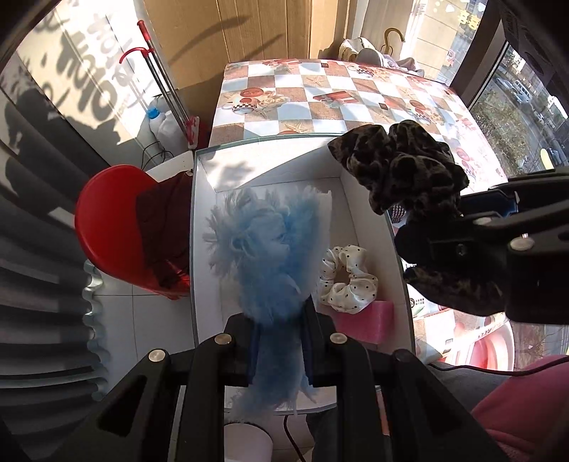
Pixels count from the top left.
(1) What's the z-distance of the spot at <359, 345> from the camera, in m?
Solution: Maybe 0.071 metres.
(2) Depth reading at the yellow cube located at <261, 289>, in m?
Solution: I can't spot any yellow cube.
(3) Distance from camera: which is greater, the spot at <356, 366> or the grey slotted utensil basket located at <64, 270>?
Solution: I can't find the grey slotted utensil basket in this picture.
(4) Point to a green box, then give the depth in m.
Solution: This image doesn't seem to have a green box in it.
(5) So how far away from us is the spot at <275, 71> in this picture, in m?
Solution: Around 0.432 metres.
